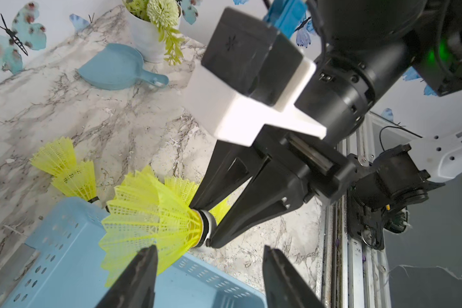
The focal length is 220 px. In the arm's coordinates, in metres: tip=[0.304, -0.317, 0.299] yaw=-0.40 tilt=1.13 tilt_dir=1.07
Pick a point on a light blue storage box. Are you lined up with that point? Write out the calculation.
Light blue storage box: at (59, 291)
Where the gripper would land if lowered straight down: (171, 294)
Offset right in the image ~ -0.150 m
Offset up in the image ~ 0.002 m
Image right, in the arm's axes = (cos(yaw), sin(yaw)) = (cos(-0.40), sin(-0.40)) = (0.921, -0.389)
Image up, in the arm's axes = (-sin(yaw), cos(yaw)) = (0.389, 0.921)
Move = offset right * image right + offset up * image up = -0.150 * (0.921, -0.389) + 0.002 * (0.389, 0.921) = (-0.137, 0.060) m
Goal = tip + move = (0.304, -0.317) + (-0.137, 0.060) = (0.167, -0.257) m
Distance to move = sqrt((-0.137)**2 + 0.060**2) = 0.150 m
Lined up (within 0.02 m)? 0.150 >= 0.02, so no
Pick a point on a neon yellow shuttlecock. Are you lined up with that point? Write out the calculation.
Neon yellow shuttlecock: at (53, 159)
Where the gripper would land if lowered straight down: (171, 294)
Offset right in the image ~ -0.205 m
Offset up in the image ~ 0.162 m
Image right, in the arm's axes = (cos(yaw), sin(yaw)) = (cos(-0.40), sin(-0.40)) = (0.921, -0.389)
Image up, in the arm's axes = (-sin(yaw), cos(yaw)) = (0.389, 0.921)
Move = offset right * image right + offset up * image up = -0.205 * (0.921, -0.389) + 0.162 * (0.389, 0.921) = (-0.126, 0.229) m
Goal = tip + move = (0.304, -0.317) + (-0.126, 0.229) = (0.178, -0.088) m
Distance to move = sqrt((-0.126)**2 + 0.229**2) = 0.261 m
Lined up (within 0.02 m)? 0.261 >= 0.02, so no
